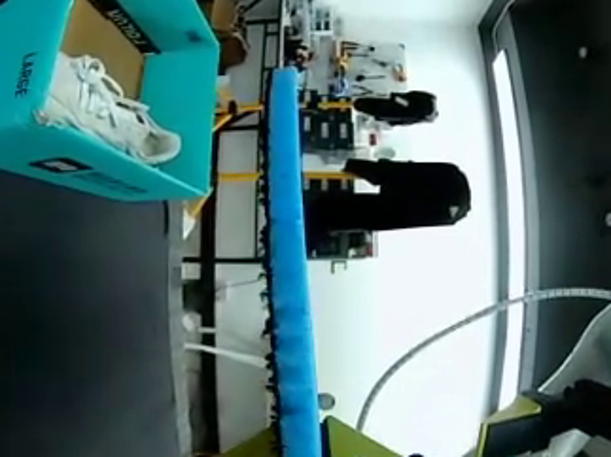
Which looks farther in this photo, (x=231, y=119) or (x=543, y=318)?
(x=231, y=119)

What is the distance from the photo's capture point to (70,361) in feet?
1.50

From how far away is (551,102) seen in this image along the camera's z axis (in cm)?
282.9

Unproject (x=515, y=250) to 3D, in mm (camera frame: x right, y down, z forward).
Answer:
(1615, 140, 2780)

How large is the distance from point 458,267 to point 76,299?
10.009 ft

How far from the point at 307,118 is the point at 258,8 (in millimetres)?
1416

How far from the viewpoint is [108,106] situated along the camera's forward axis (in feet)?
1.35

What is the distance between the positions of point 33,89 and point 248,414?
3318 millimetres

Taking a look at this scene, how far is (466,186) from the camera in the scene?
6.819 ft

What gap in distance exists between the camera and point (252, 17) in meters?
3.43

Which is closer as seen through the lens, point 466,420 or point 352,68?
point 466,420

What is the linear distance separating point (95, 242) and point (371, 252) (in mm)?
2519

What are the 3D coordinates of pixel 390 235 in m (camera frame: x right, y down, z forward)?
(0.675, 0.048, 3.131)

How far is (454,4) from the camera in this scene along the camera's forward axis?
3.07 m

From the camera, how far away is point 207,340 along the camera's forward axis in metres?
3.15

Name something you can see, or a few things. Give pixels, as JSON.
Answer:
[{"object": "insole", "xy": [290, 316]}]

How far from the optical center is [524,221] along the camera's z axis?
2.72 metres

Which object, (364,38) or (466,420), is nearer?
(466,420)
